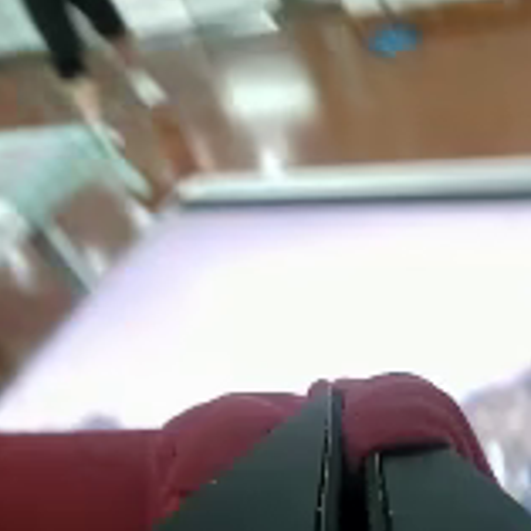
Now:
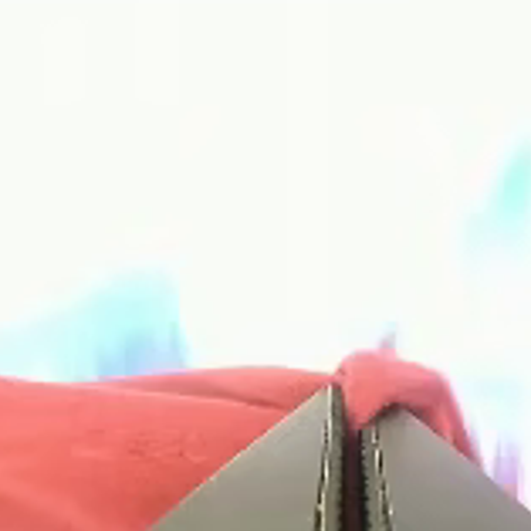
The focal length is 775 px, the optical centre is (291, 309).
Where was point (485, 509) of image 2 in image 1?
on the gripper
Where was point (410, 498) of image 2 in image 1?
on the gripper
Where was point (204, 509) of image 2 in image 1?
on the gripper
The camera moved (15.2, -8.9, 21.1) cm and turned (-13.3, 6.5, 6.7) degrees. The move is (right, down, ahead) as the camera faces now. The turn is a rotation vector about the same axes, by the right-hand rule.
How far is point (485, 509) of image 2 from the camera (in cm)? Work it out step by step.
In image 1: it moves with the camera, so can't triangulate
Estimated depth ≈ 11.4 cm
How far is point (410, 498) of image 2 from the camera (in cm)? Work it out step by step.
In image 1: it moves with the camera, so can't triangulate
Estimated depth ≈ 11.9 cm
